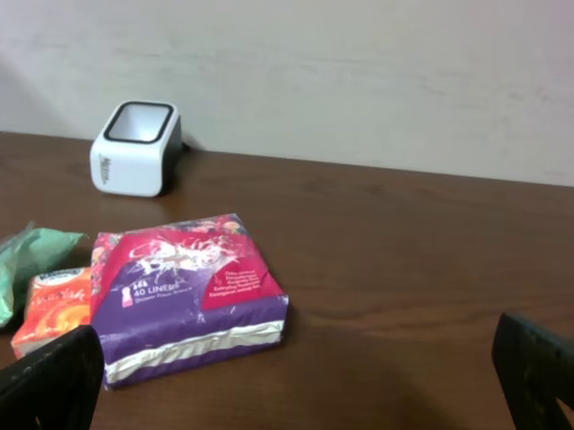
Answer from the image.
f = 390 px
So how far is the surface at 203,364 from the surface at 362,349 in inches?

~4.8 in

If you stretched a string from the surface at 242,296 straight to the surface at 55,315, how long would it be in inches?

~5.1 in

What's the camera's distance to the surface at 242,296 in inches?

~10.5 in

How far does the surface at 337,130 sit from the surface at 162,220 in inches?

~11.6 in

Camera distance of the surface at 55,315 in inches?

~10.4 in

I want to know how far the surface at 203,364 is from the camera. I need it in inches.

~11.2 in

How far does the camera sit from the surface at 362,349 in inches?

~12.0 in

